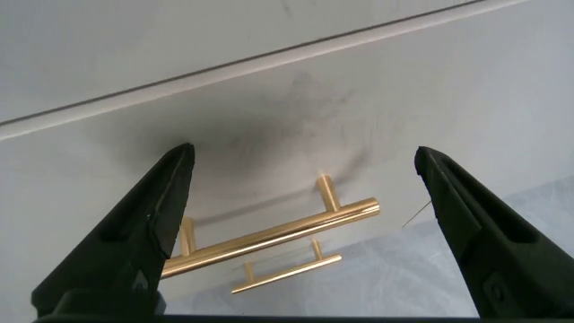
Checking: how far is point (x=352, y=287) from my camera right now in inches?
Answer: The depth is 23.6 inches.
Checking: how far is point (x=417, y=301) from my camera right now in inches?
Answer: The depth is 22.6 inches.
Checking: how far is point (x=344, y=291) from my camera right now in inches?
Answer: The depth is 23.5 inches.
Checking: how far is point (x=421, y=263) from my camera right now in inches?
Answer: The depth is 23.9 inches.
Checking: how far is point (x=428, y=240) from my camera right now in inches?
Answer: The depth is 24.5 inches.
Checking: how far is point (x=379, y=283) from my camera right now in inches?
Answer: The depth is 23.5 inches.
What's the distance to point (x=430, y=284) from the camera position in inches?
Answer: Close to 23.1 inches.
Can you measure point (x=430, y=284) to point (x=352, y=287) in inches?
Answer: Roughly 6.1 inches in a straight line.
